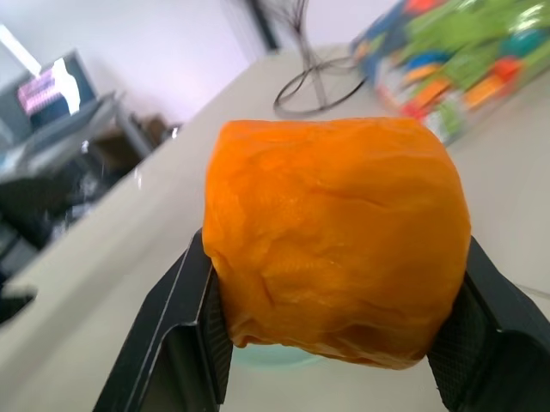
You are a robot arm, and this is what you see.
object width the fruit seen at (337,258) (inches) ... 2
